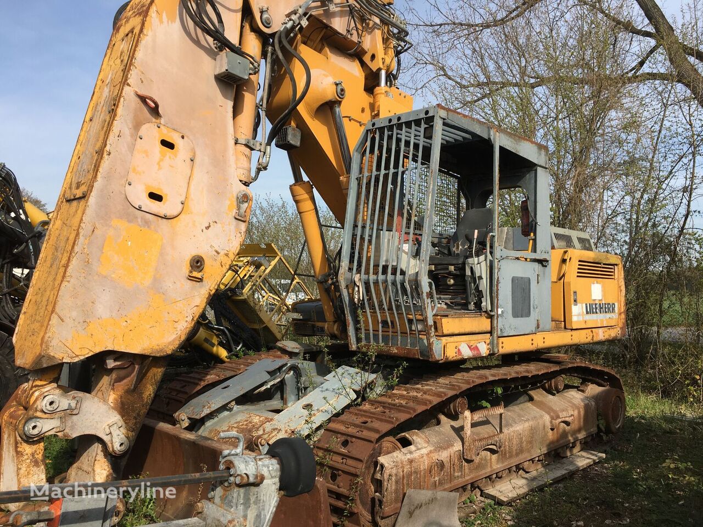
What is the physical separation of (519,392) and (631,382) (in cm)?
441

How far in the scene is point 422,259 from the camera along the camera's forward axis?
4.12m

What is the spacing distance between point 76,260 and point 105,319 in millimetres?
328

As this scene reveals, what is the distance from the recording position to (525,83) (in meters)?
11.2

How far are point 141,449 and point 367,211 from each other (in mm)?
2359

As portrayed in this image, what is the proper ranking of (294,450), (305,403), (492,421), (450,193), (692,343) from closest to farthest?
(294,450), (305,403), (492,421), (450,193), (692,343)

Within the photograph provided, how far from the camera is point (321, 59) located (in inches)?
189

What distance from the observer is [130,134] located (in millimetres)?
3117

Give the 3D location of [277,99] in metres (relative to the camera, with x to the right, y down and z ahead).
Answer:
(-0.58, -1.29, 4.54)

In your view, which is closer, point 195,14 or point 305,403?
point 195,14

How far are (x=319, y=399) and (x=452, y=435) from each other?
3.58 ft

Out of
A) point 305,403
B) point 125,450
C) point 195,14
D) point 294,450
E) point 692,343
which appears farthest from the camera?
point 692,343

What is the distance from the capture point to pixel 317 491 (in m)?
3.06

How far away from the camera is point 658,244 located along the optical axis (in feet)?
32.0

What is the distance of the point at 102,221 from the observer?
117 inches

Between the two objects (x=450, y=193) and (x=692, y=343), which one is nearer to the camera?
(x=450, y=193)

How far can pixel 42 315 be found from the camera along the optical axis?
2846 mm

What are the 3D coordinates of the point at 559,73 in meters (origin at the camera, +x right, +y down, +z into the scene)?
(3.87, -3.52, 10.73)

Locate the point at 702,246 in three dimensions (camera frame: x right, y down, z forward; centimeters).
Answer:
(566, -27, 932)

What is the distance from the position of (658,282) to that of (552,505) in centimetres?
632

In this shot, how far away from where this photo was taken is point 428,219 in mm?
4227

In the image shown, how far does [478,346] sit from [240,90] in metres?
2.58

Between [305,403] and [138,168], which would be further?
[305,403]
